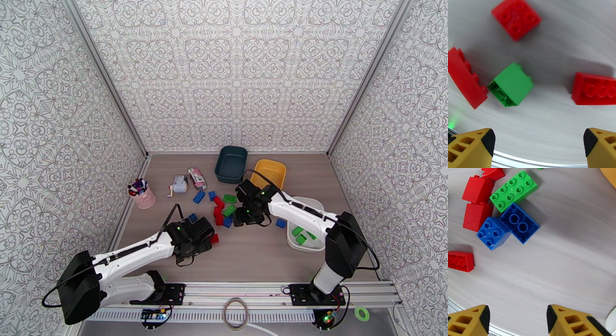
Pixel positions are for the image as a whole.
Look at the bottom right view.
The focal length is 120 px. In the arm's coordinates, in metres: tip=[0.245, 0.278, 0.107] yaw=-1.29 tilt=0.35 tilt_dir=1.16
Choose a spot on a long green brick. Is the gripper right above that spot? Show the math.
Long green brick: pixel (513, 190)
Going straight down, the gripper lands at: (538, 269)
Gap right in the picture ~ -0.030 m
Gap up in the picture ~ 0.115 m
Picture right, in the arm's axes = (cos(yaw), sin(yaw)) = (cos(-1.29), sin(-1.29)) = (0.277, -0.961)
Picture up, in the arm's axes = (-sin(yaw), cos(yaw)) = (0.961, 0.277)
Move = gap right * picture right + gap up * picture up = -0.030 * (0.277, -0.961) + 0.115 * (0.961, 0.277) = (0.102, 0.061) m
Target = tip + move = (0.245, 0.278) + (0.102, 0.061) = (0.347, 0.339) m
Distance to move = sqrt(0.102**2 + 0.061**2) = 0.119 m
Lined up (within 0.02 m)? 0.119 >= 0.02, so no
